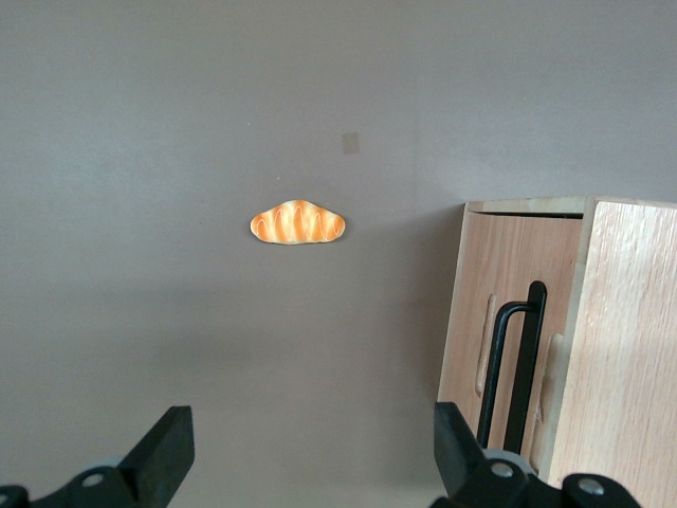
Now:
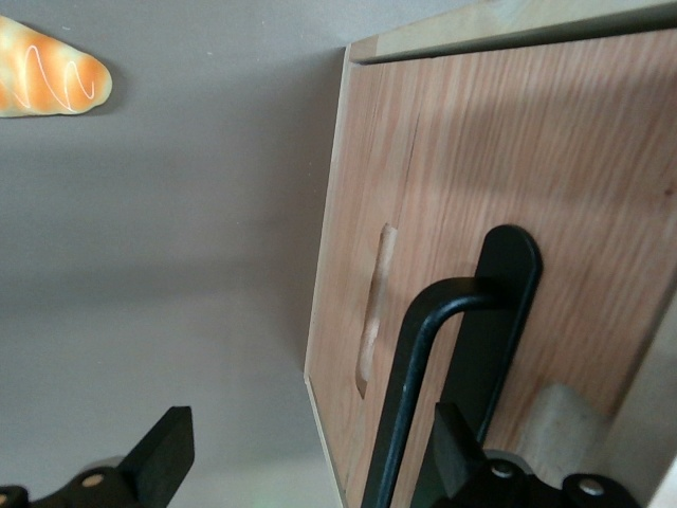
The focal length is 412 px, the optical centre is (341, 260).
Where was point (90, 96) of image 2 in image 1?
[336, 234]
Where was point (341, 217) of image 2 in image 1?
[464, 298]
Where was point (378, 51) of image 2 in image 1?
[484, 209]
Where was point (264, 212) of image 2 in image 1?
[415, 296]
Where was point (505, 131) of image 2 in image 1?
[534, 246]
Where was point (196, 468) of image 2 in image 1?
[356, 478]
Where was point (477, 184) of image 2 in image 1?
[527, 267]
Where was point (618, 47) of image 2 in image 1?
[559, 221]
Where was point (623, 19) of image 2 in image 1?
[559, 213]
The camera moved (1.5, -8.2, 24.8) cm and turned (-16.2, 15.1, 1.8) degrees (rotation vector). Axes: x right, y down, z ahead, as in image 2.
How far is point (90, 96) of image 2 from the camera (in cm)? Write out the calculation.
In image 1: (336, 234)
Lens distortion: small
Corrected for the turn = (336, 234) rotated by (16.2, -15.1, -1.8) degrees = (217, 109)
Parallax in x = 217 - 90 = 127 px
Pixels from centre = 217 - 341 = -124 px
Depth = (focal length * move right - pixels from centre * move ahead) / parallax = (412 * 1.5 - (-124) * 24.8) / 127 = (618 - (-3075.2)) / 127 = 3693.2 / 127 = 29.1 cm
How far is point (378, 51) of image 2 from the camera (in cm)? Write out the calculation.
In image 1: (484, 209)
Lens distortion: small
Corrected for the turn = (484, 209) rotated by (16.2, -15.1, -1.8) degrees = (372, 86)
Parallax in y = 86 - 51 = 35 px
Pixels from centre = 86 - 260 = -174 px
Depth = (focal length * move down - pixels from centre * move ahead) / parallax = (412 * (-8.2) - (-174) * 24.8) / 35 = (-3378.4 - (-4315.2)) / 35 = 936.8 / 35 = 26.8 cm
